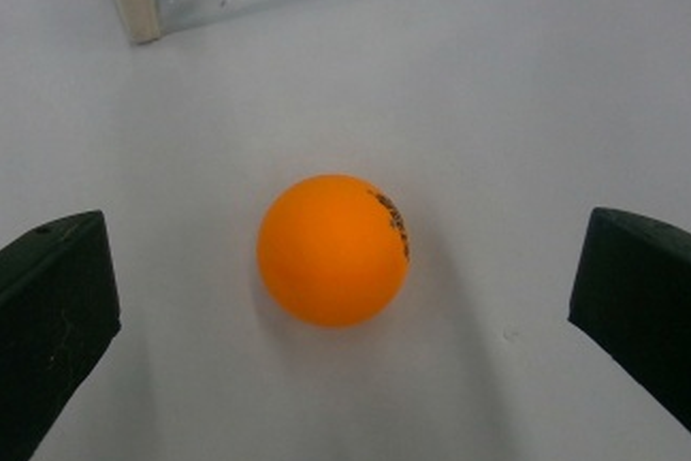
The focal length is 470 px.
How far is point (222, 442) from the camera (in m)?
0.132
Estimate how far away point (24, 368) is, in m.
0.063
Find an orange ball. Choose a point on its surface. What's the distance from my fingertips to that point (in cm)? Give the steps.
Where the fingertips would meet: at (347, 261), depth: about 11.2 cm
Orange ball: at (335, 248), depth: about 10.7 cm
Ahead = object depth - fingertip depth = 10.7 - 11.2 = -0.5 cm
Right of the fingertips: about -0.3 cm
Down from the fingertips: about -0.3 cm
Total distance = sqrt(ahead^2 + right^2 + down^2) = sqrt((-0.5)^2 + (-0.3)^2 + (-0.3)^2) = 0.7 cm
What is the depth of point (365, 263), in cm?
10.9
